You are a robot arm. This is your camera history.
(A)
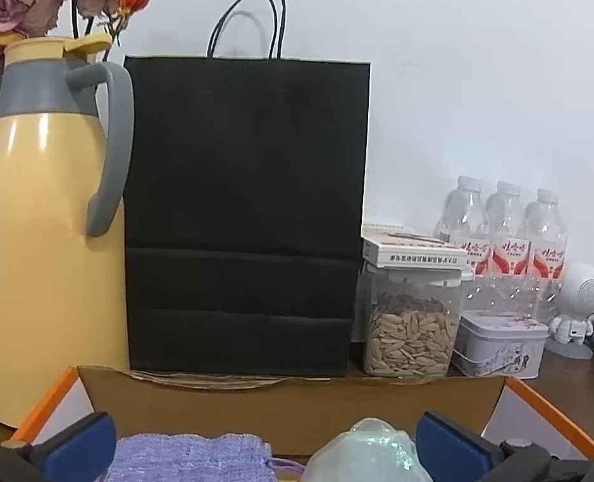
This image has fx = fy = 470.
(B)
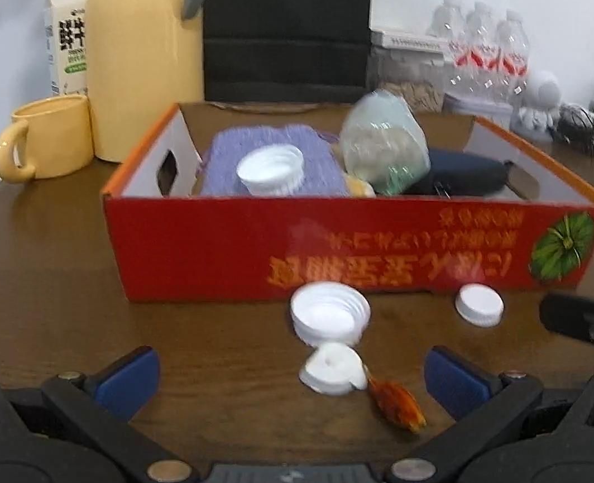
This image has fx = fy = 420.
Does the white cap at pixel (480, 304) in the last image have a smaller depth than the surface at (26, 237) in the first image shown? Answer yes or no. yes
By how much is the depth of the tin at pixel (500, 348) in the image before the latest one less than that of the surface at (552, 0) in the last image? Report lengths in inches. 4.0 inches
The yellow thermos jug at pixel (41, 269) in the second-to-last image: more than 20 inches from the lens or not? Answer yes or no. no
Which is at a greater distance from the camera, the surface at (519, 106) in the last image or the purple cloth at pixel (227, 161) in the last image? the surface at (519, 106) in the last image
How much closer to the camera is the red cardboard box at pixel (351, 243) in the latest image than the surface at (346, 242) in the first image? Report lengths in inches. 9.7 inches
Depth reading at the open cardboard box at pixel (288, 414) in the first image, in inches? approx. 12.3 inches
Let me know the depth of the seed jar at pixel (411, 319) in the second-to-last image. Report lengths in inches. approx. 18.7 inches
